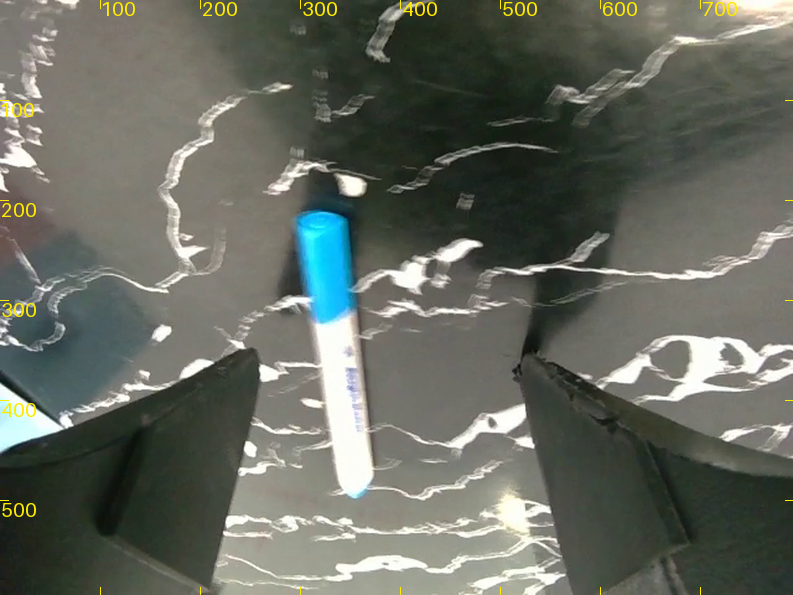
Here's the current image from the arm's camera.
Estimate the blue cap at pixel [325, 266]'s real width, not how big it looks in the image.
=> 14 millimeters.
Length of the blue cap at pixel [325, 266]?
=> 33 millimeters.
